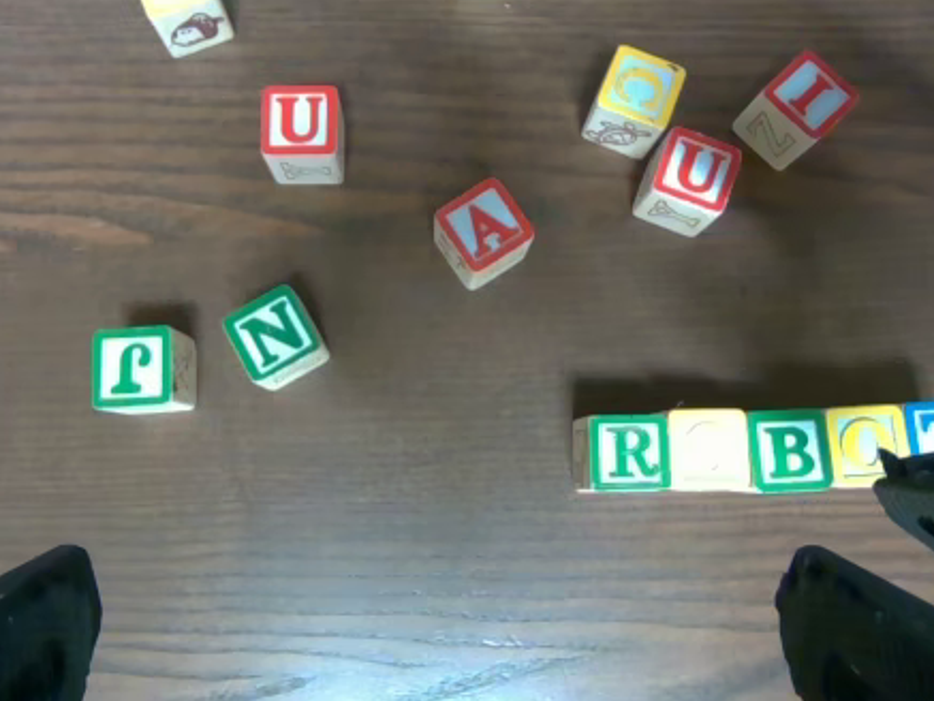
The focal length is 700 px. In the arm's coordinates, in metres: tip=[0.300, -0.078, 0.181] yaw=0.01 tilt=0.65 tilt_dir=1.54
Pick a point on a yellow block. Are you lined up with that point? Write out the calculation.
Yellow block: pixel (866, 428)
Where the gripper would land, going straight down: (414, 518)
Error right in the image ≈ 0.169 m
Error up in the image ≈ 0.036 m
Image right, in the arm's axes = (cos(yaw), sin(yaw)) = (cos(0.01), sin(0.01)) = (1.000, 0.010)
Image up, in the arm's axes = (-sin(yaw), cos(yaw)) = (-0.010, 1.000)
Move = error right × image right + error up × image up = 0.169 × (1.000, 0.010) + 0.036 × (-0.010, 1.000) = (0.169, 0.038) m
Goal = tip + move = (0.300, -0.078) + (0.169, 0.038) = (0.469, -0.040) m
Distance to move = √(0.169² + 0.038²) = 0.173 m
Lined up (within 0.02 m)? 0.173 ≥ 0.02, so no
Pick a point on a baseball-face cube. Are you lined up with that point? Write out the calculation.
Baseball-face cube: pixel (302, 107)
Where the gripper would land, going straight down: (414, 518)
Error right in the image ≈ -0.048 m
Error up in the image ≈ 0.160 m
Image right, in the arm's axes = (cos(yaw), sin(yaw)) = (cos(0.01), sin(0.01)) = (1.000, 0.010)
Image up, in the arm's axes = (-sin(yaw), cos(yaw)) = (-0.010, 1.000)
Move = error right × image right + error up × image up = -0.048 × (1.000, 0.010) + 0.160 × (-0.010, 1.000) = (-0.050, 0.160) m
Goal = tip + move = (0.300, -0.078) + (-0.050, 0.160) = (0.250, 0.082) m
Distance to move = √((-0.050)² + 0.160²) = 0.168 m
Lined up (within 0.02 m)? 0.168 ≥ 0.02, so no
